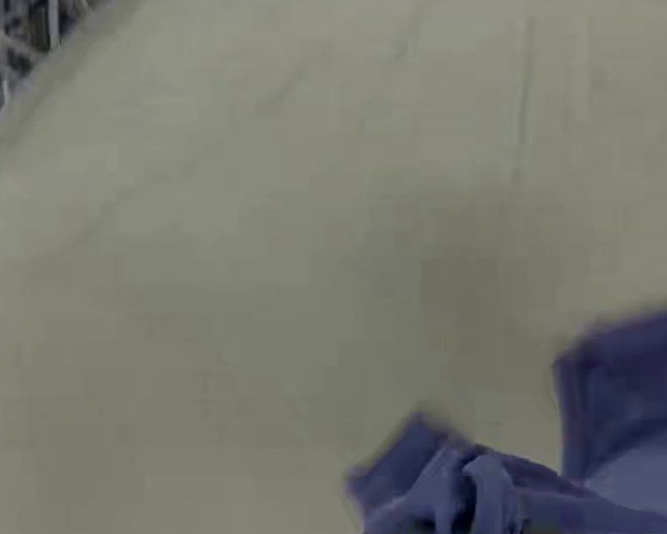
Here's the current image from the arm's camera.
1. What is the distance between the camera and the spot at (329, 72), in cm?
About 53.3 cm
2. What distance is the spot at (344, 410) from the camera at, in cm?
About 31.8 cm
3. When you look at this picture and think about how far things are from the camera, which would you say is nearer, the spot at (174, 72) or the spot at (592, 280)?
The spot at (592, 280)
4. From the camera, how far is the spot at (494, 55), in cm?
About 50.6 cm
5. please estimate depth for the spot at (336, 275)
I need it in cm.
About 37.8 cm
